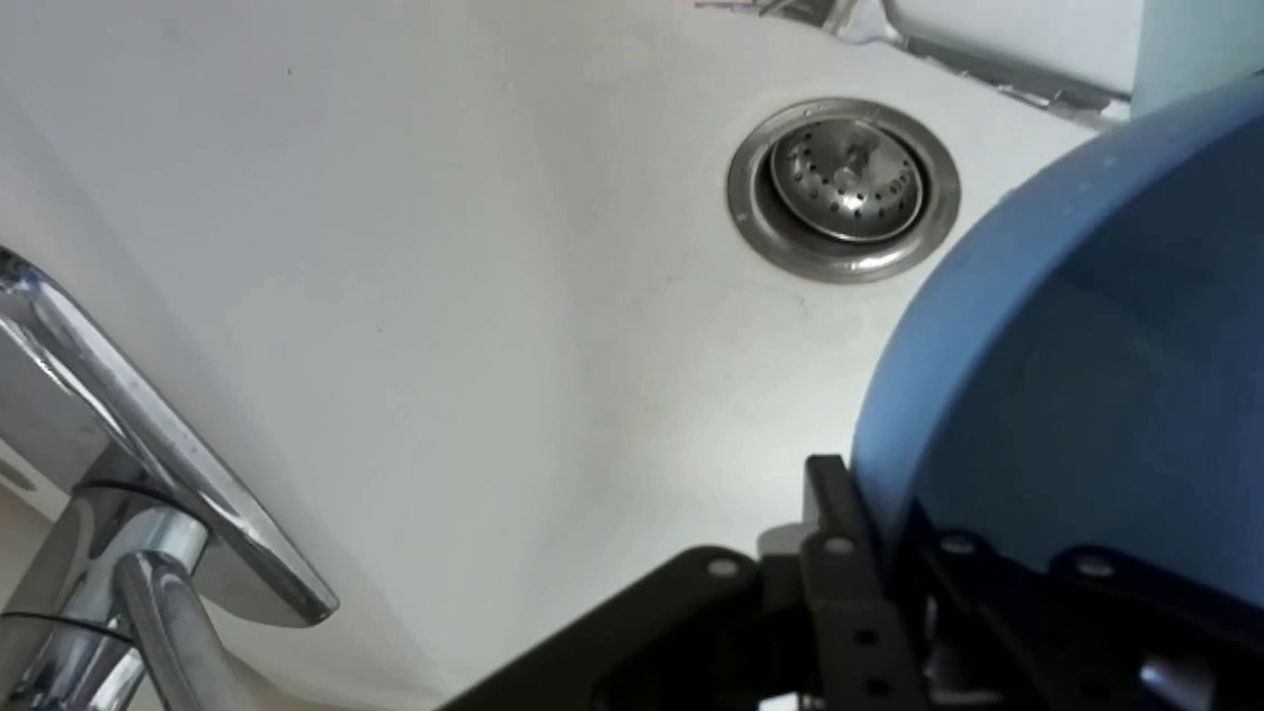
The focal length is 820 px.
**Is the metal drain small enough across to fit a 6 cm opening?**
no

**The metal drain and the blue bowl: which of them is farther from the lens?**
the metal drain

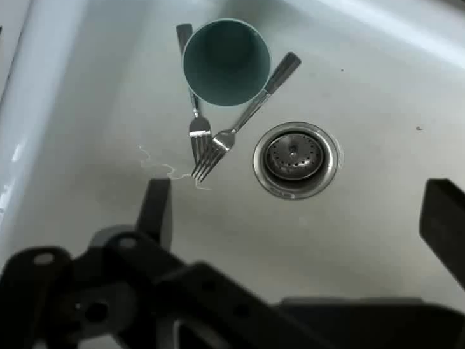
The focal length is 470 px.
**Is the drain small enough across to fit a 20 cm opening?**
yes

**The teal cup and the drain: which of them is farther from the lens?**
the drain

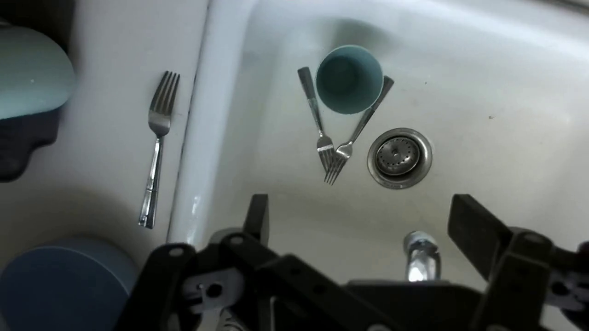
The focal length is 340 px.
**The light-blue cup and the drain: which of them is farther from the lens?**
the drain

